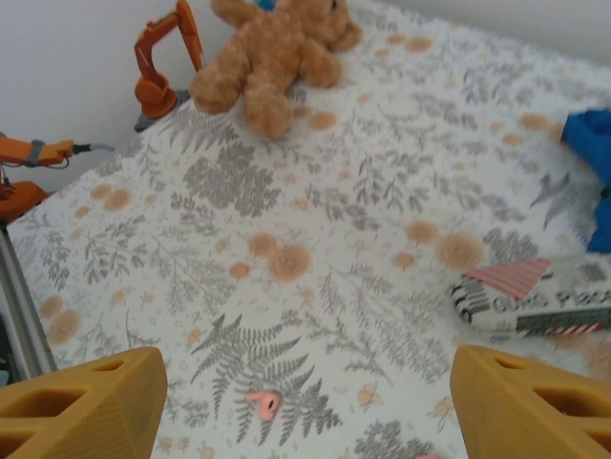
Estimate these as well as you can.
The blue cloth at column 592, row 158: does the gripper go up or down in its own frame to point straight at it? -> down
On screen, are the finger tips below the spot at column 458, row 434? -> no
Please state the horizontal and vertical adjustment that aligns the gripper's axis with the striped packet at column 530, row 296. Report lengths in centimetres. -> 17.8 cm right, 10.8 cm down
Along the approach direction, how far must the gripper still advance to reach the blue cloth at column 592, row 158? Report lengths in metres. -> 0.279 m
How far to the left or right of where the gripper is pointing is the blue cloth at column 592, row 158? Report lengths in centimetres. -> 27.1 cm right
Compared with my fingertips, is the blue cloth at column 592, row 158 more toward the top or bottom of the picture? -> top
